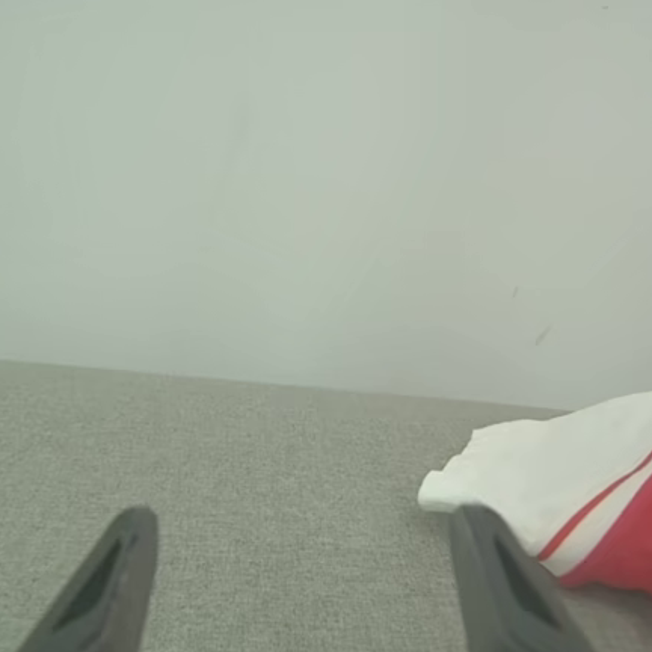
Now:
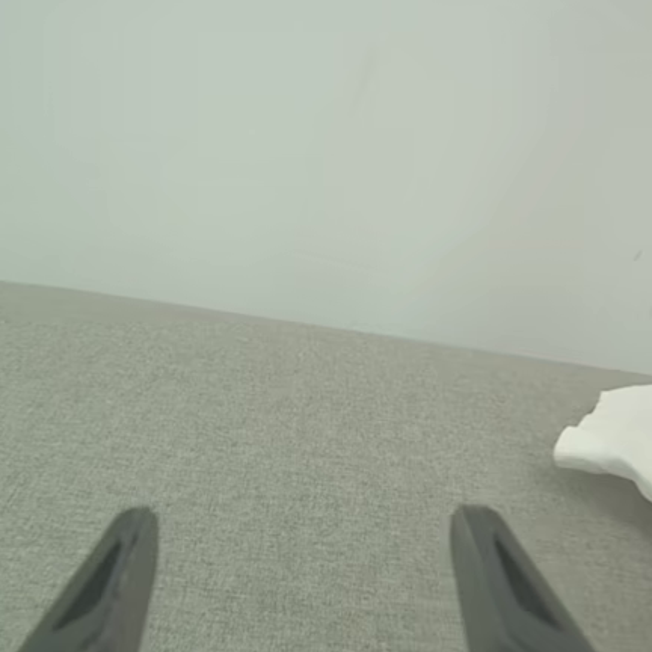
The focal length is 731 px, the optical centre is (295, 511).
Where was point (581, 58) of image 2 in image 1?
[438, 116]
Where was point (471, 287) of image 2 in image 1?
[356, 333]
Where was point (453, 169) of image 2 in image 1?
[328, 223]
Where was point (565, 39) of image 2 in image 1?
[421, 100]
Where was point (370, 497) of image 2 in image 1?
[241, 554]
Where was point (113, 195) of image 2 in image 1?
out of view
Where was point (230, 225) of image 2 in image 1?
[115, 285]
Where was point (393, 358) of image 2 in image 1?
[272, 410]
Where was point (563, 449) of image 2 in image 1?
[427, 493]
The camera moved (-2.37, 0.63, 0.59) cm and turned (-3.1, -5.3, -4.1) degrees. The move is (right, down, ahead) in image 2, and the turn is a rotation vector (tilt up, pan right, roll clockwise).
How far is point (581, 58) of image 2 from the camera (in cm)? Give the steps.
Same point in image 1: (438, 116)
Lens distortion: too large to triangulate
Depth ≈ 49.7 cm
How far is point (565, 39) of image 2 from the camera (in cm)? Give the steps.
Same point in image 1: (421, 100)
Lens distortion: too large to triangulate
Depth ≈ 49.2 cm
